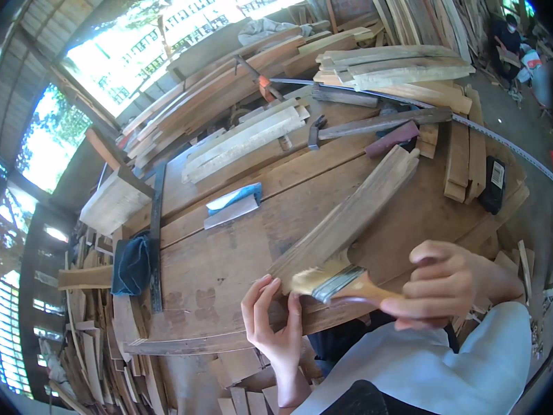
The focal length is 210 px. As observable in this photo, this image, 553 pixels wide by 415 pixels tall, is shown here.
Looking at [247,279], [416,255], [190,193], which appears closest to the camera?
[416,255]

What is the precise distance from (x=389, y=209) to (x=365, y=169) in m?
0.082

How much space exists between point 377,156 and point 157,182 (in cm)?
56.0

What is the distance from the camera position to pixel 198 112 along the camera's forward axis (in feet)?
2.355

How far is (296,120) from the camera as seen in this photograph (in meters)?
0.405

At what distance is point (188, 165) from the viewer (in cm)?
45.7

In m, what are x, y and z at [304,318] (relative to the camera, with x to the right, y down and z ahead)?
(0.041, 0.162, 0.278)

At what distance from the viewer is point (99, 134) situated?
1.802 metres

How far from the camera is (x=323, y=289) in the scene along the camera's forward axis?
22.9 centimetres

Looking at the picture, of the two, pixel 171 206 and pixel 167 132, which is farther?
pixel 167 132

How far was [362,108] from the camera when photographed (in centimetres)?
38.9

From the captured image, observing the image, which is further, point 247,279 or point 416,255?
point 247,279

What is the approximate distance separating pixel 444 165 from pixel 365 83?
0.195 meters

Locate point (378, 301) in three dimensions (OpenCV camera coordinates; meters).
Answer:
(0.102, 0.094, 0.180)

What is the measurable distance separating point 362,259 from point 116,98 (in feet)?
22.912

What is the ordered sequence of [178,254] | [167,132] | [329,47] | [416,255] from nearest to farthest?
[416,255] < [178,254] < [329,47] < [167,132]

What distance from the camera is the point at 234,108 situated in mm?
709

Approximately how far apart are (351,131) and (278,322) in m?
0.341

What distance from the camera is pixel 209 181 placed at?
456mm

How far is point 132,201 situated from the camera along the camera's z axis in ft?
1.613

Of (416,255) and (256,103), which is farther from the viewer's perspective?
(256,103)

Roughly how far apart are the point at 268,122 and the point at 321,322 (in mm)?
380

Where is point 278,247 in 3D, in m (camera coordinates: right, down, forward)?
(0.004, 0.062, 0.329)
